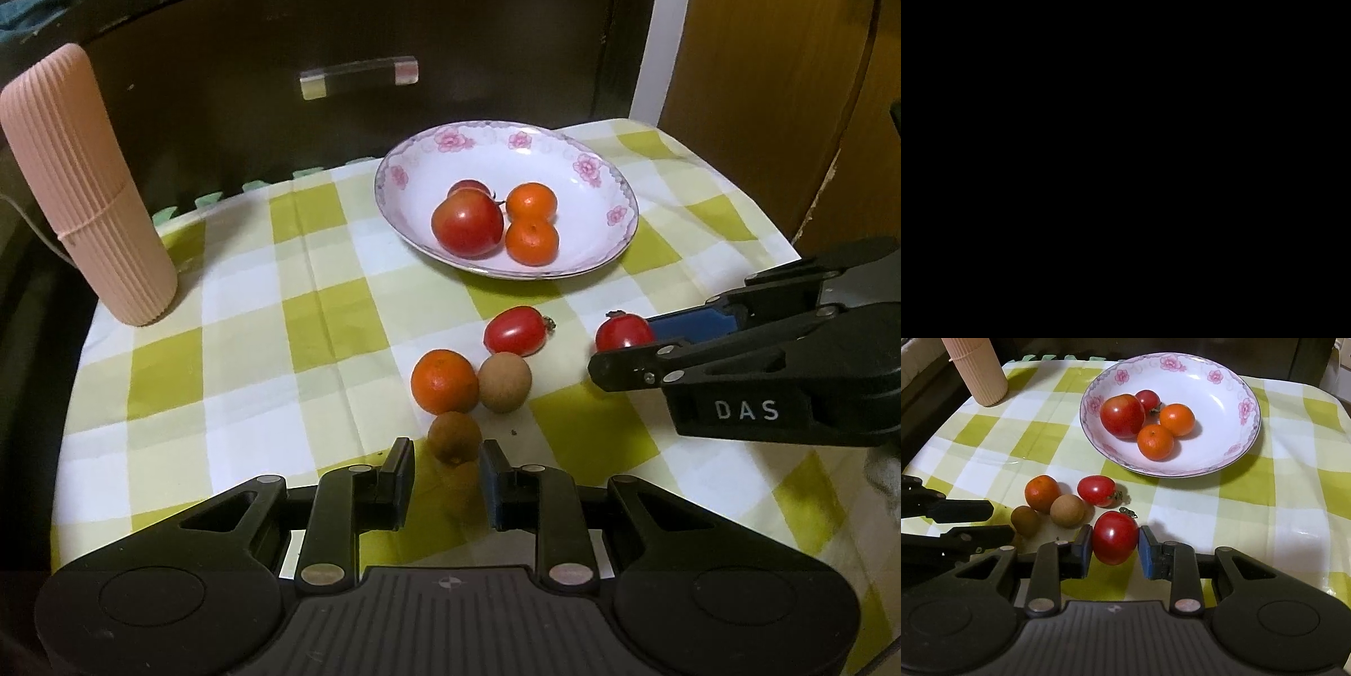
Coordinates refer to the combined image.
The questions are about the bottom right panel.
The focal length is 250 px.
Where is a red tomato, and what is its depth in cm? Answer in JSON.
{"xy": [1114, 539], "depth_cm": 13.3}
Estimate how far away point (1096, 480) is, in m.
0.210
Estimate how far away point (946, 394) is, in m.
0.355
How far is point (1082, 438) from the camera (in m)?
0.270
